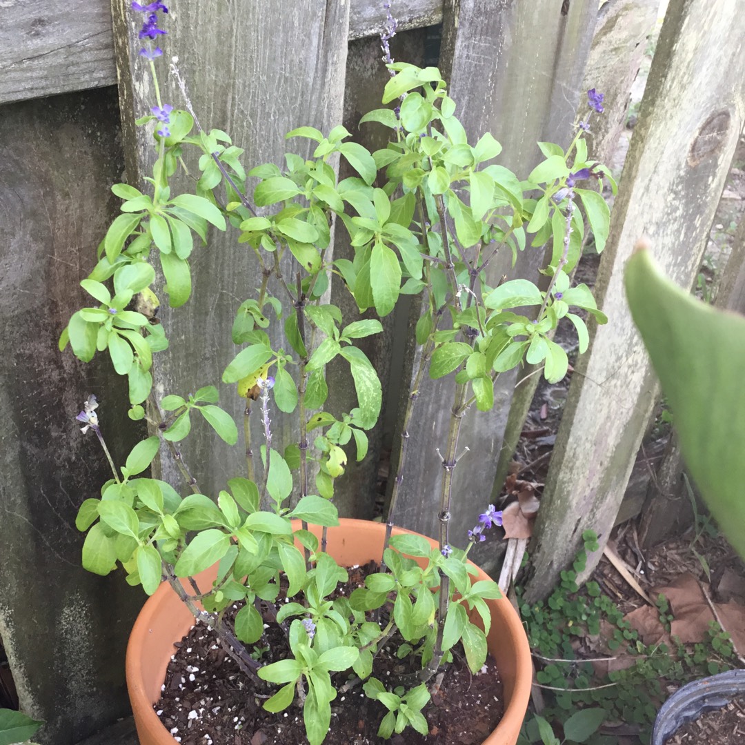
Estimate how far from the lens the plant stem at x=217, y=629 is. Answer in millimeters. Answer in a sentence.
The range from the camera to the plant stem at x=217, y=629 is 782mm.

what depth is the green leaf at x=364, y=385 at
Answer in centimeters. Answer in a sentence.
From where the picture was taken, the green leaf at x=364, y=385 is about 70.0cm away.

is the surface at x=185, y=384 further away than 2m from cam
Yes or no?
No

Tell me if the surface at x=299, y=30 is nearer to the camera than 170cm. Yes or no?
Yes

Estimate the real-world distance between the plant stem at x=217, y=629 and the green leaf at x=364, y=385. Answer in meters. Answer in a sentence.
As the crow flies, the plant stem at x=217, y=629 to the green leaf at x=364, y=385 is 0.223m.

